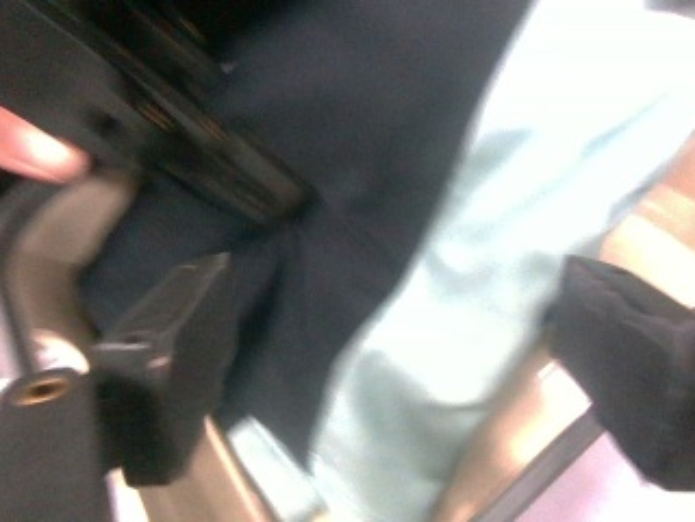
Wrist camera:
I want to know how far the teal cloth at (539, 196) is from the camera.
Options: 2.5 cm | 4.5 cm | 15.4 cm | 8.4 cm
15.4 cm
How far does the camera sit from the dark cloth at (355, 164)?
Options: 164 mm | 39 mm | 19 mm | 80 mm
164 mm
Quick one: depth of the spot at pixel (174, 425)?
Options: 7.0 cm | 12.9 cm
7.0 cm
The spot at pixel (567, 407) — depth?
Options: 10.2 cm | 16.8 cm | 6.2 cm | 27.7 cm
16.8 cm
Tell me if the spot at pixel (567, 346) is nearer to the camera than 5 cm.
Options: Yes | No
No
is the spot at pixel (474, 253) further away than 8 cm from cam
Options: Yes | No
Yes
